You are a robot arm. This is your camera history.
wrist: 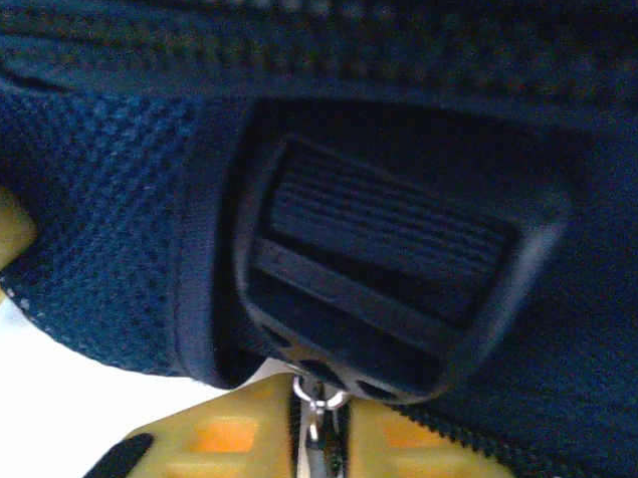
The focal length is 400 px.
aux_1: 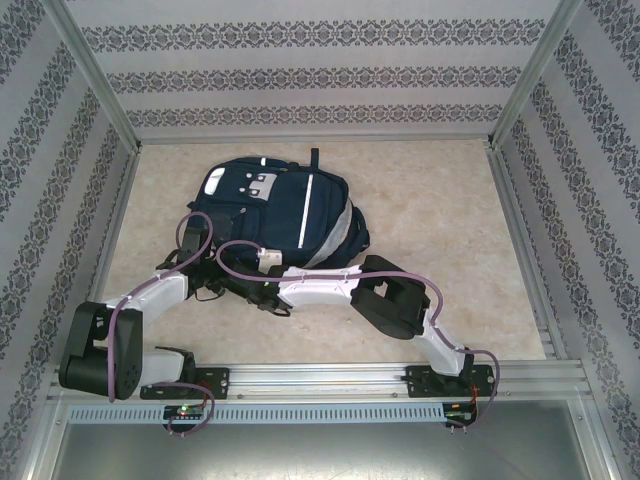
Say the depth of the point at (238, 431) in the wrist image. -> 71 mm.
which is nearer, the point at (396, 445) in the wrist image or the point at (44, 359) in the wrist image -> The point at (396, 445) in the wrist image.
